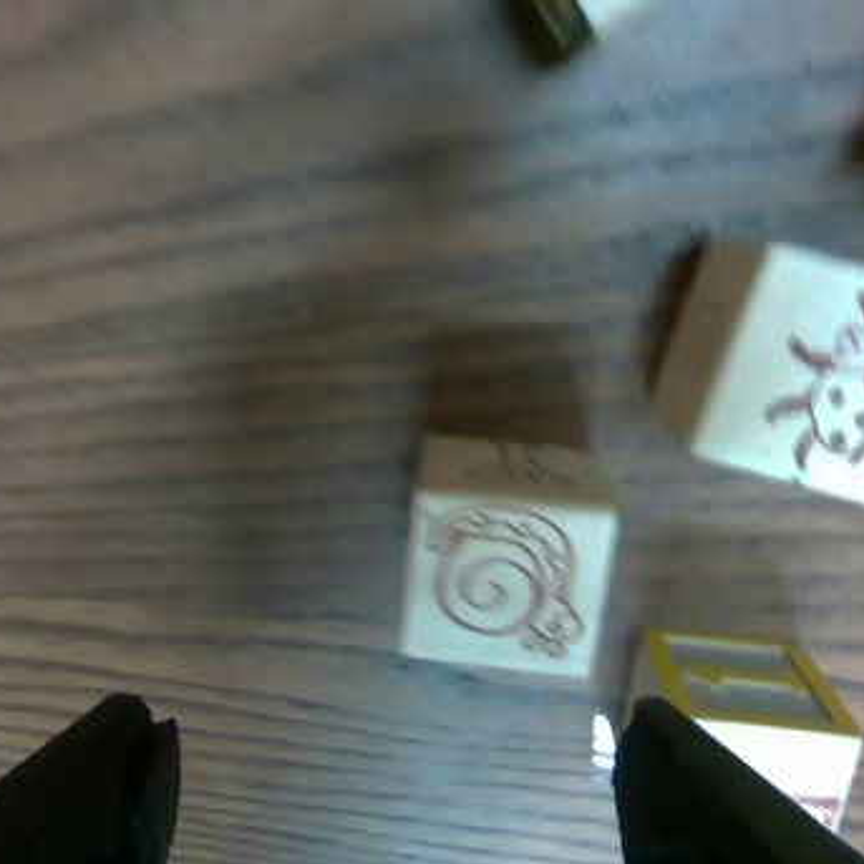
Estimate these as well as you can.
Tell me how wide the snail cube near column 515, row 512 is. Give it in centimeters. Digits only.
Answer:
3.0
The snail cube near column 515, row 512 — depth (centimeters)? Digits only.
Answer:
12.2
